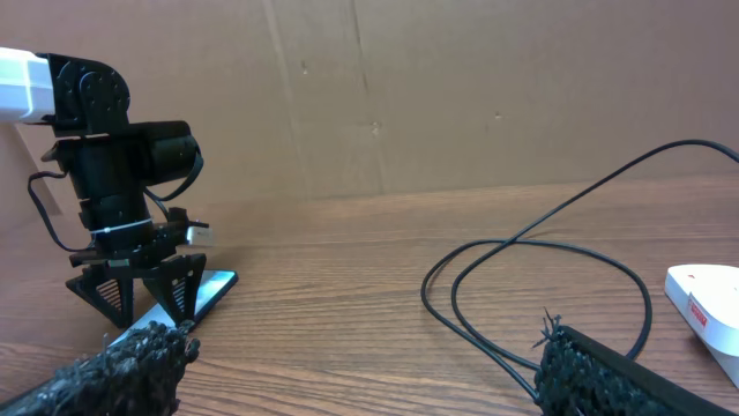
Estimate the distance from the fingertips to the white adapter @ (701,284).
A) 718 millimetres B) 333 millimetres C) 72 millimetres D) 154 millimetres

B

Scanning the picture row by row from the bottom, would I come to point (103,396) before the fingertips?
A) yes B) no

A

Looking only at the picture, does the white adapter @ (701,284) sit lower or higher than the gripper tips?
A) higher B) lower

A

